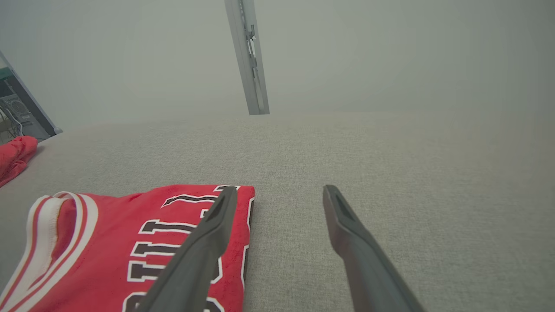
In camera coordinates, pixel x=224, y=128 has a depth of 38.8 cm.
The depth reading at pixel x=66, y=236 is 17.3 cm.
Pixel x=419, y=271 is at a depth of 15.0 cm.
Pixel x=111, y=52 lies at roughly 70.6 cm from the camera.
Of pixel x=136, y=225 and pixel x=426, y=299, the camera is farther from pixel x=136, y=225.
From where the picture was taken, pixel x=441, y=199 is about 19.8 cm away.
